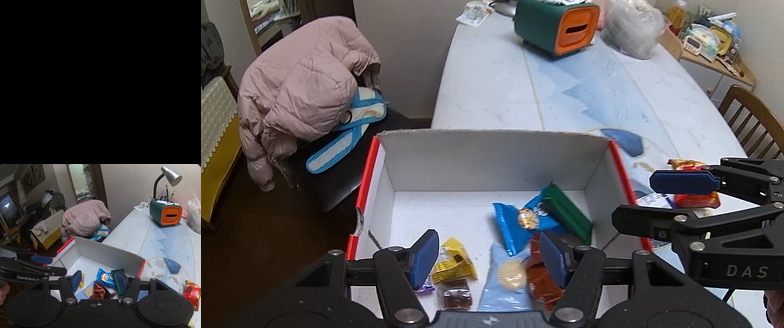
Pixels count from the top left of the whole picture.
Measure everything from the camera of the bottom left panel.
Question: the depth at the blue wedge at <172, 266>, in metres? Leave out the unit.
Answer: 0.300

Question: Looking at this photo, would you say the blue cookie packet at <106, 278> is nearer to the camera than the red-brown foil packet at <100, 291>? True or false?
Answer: false

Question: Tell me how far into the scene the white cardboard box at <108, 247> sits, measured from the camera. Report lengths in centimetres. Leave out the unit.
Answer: 29.9

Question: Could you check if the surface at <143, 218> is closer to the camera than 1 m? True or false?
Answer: true

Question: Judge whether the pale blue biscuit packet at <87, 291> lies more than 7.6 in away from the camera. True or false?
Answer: true

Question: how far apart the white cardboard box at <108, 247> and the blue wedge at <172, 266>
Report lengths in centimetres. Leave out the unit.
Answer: 27.3

